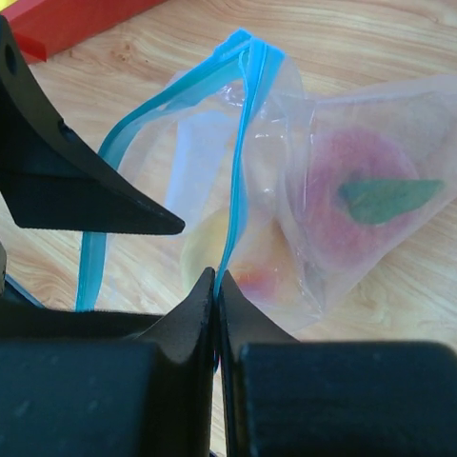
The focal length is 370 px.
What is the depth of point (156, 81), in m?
0.326
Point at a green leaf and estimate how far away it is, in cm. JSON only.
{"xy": [374, 200], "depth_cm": 21.1}
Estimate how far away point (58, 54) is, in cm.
38.8
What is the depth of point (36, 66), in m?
0.405
